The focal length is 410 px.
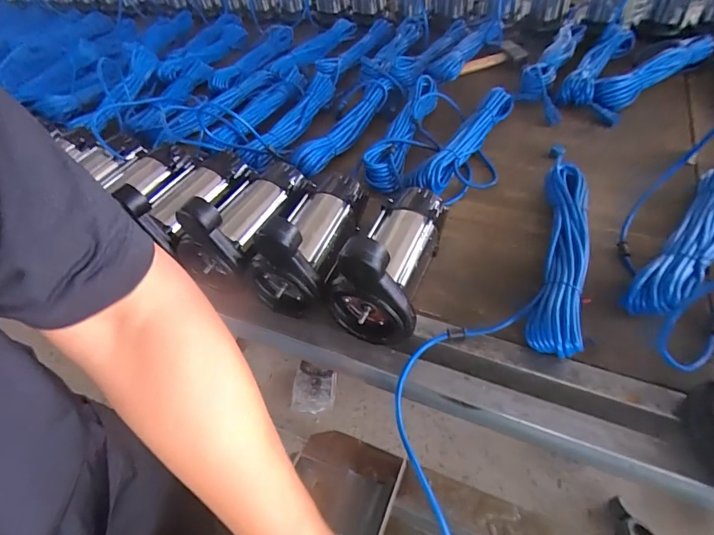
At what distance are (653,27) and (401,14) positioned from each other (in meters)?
0.68

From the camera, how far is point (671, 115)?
0.81 m

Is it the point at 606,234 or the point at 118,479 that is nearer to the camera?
the point at 118,479

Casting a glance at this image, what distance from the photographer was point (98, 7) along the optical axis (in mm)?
1509

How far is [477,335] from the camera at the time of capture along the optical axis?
0.55 metres

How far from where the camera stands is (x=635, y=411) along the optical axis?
1.536 ft

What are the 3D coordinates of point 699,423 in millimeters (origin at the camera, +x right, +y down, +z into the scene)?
(368, 168, 440)

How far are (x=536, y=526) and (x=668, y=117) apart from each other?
2.643 feet

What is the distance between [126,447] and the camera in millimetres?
468

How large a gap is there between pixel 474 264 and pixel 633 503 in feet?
2.84

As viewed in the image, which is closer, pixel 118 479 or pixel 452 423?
pixel 118 479

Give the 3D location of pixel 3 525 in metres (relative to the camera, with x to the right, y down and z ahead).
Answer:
(-0.207, 0.152, 0.241)

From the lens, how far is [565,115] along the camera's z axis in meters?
0.85

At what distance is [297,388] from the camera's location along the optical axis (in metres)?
1.38

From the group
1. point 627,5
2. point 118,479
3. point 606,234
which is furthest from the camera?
point 627,5

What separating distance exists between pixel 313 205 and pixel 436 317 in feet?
0.85

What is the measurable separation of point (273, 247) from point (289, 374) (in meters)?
0.99

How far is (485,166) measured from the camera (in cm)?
78.8

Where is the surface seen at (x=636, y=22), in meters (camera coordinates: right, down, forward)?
(0.679, -0.595, 0.996)

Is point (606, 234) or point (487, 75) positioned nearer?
point (606, 234)

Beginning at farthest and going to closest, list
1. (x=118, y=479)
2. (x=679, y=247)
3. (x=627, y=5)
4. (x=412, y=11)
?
(x=412, y=11)
(x=627, y=5)
(x=679, y=247)
(x=118, y=479)

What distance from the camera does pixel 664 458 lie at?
0.43 meters

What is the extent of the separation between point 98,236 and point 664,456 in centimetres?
55.8
